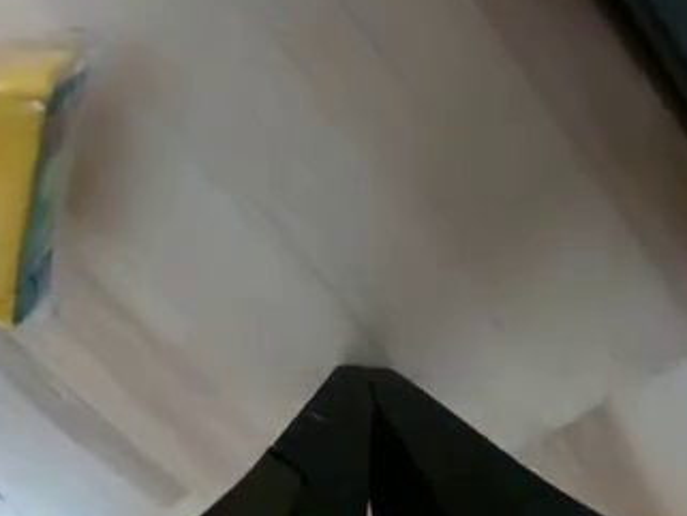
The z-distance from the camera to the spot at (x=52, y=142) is 82 mm.
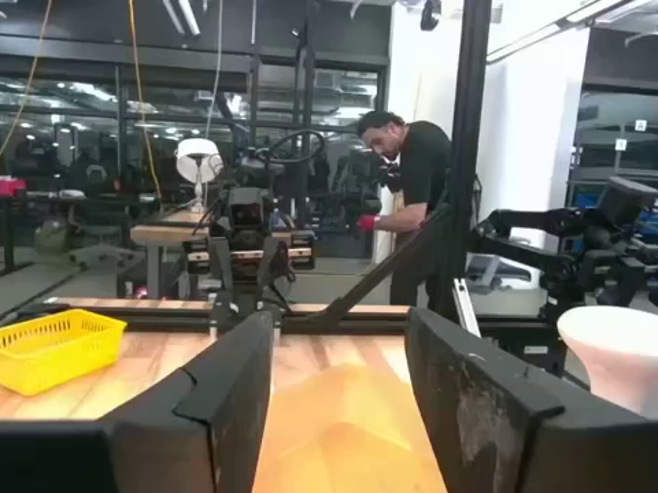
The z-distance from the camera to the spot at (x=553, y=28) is 3961 mm.
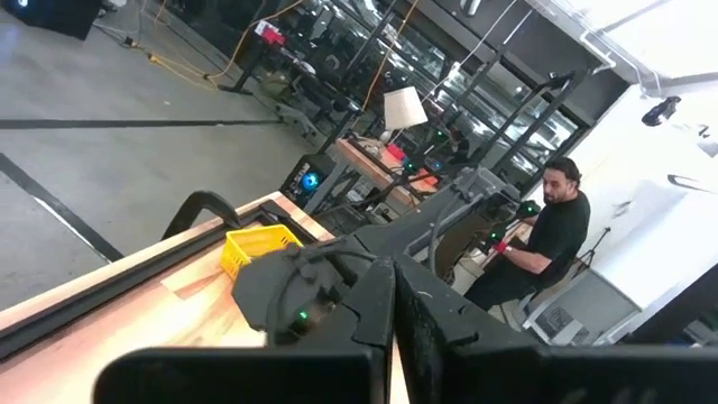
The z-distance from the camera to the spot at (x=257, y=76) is 4754 mm.
